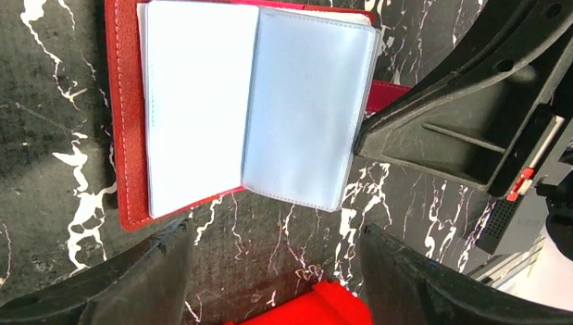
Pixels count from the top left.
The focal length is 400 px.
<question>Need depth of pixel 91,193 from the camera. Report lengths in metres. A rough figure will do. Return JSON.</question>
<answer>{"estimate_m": 0.18}</answer>
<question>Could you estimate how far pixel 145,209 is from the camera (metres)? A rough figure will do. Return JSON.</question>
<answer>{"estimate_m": 0.19}</answer>
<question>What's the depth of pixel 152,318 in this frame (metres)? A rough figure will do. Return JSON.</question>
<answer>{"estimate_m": 0.10}</answer>
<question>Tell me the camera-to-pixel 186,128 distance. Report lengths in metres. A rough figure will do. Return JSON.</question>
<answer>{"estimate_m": 0.19}</answer>
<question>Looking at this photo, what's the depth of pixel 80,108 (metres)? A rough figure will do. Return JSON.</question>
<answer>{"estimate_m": 0.17}</answer>
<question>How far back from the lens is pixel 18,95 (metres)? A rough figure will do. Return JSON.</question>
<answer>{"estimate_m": 0.15}</answer>
